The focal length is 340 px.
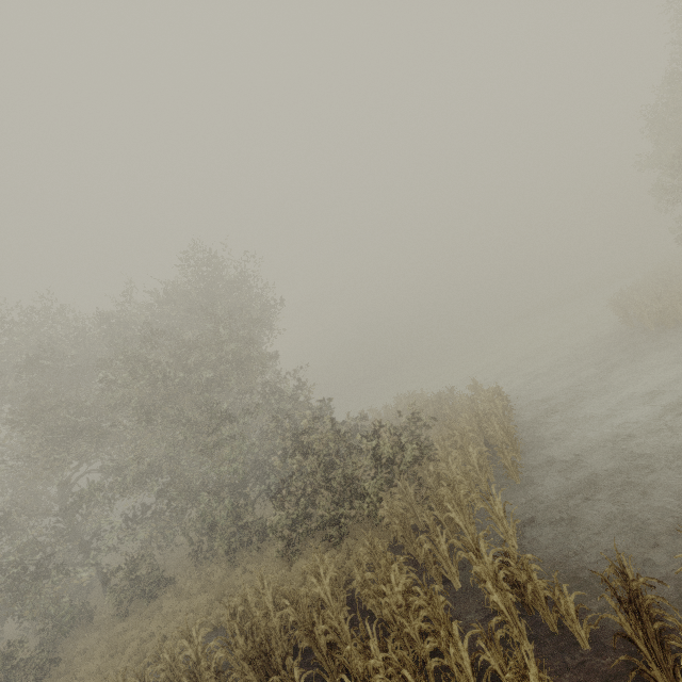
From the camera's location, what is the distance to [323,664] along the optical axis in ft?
23.4

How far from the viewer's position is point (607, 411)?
44.8ft

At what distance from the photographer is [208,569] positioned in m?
15.4

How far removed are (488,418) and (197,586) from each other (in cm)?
1503

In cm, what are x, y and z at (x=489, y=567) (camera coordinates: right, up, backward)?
(308, -469, -707)

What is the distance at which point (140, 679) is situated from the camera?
8.72m

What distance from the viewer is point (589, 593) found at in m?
6.80

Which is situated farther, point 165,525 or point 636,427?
point 165,525

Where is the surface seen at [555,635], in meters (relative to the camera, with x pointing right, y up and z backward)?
(3.97, -5.45, -6.31)

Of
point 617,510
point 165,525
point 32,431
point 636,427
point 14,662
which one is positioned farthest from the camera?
point 165,525

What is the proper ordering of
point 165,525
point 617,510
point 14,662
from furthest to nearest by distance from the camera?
point 165,525 > point 14,662 > point 617,510

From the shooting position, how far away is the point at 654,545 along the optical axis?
715 cm

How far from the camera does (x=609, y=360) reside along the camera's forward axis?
19203 millimetres

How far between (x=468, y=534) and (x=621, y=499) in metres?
4.00

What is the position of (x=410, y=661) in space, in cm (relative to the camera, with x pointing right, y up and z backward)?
(118, -543, -579)

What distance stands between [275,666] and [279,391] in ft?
46.9

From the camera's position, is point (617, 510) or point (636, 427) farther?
point (636, 427)

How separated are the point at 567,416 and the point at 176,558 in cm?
2142

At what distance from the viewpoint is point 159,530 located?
18703 millimetres

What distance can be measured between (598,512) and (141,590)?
1817 cm

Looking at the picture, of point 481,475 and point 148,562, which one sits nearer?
point 481,475

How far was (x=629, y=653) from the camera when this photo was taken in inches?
217
